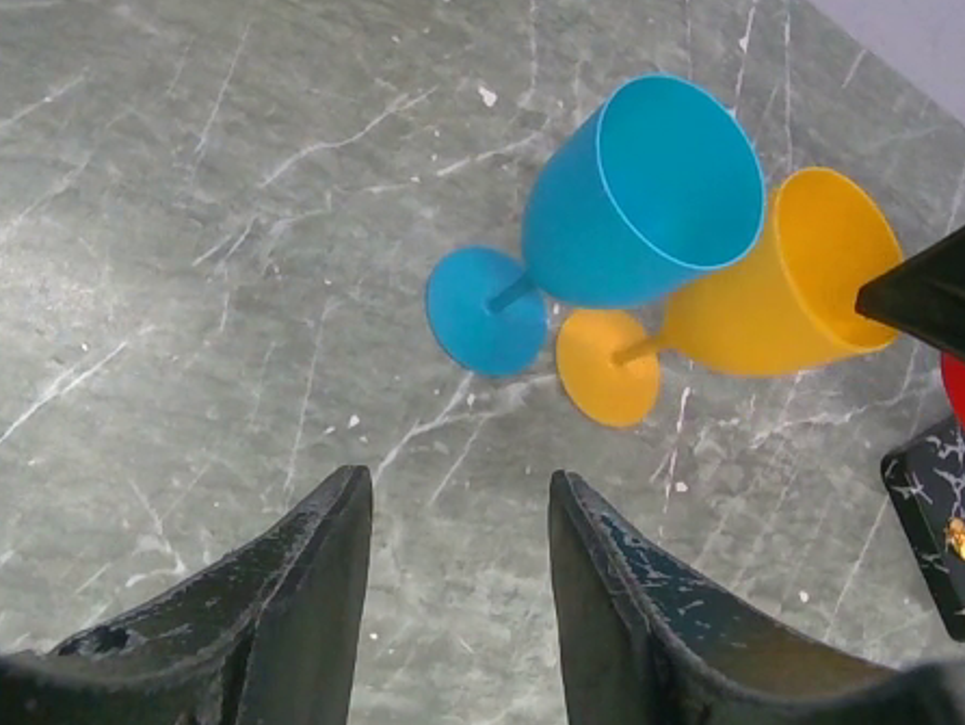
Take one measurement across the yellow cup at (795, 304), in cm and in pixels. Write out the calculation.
Real size ~ 9.8 cm
Edges: (730, 371), (882, 217)
Size in the image = sqrt((882 - 730)**2 + (371 - 217)**2) = 216 px
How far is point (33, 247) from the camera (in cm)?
36.5
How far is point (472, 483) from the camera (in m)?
0.436
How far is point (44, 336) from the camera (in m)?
0.358
